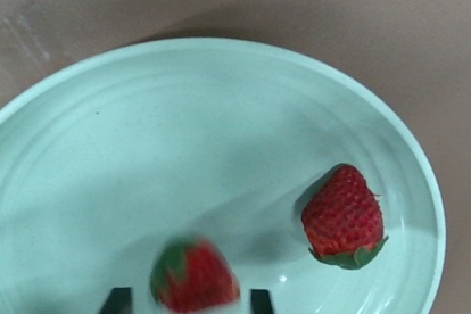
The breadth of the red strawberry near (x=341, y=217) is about 33 mm.
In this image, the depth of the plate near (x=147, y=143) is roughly 169 mm.
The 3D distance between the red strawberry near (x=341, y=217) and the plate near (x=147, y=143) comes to 80 mm.
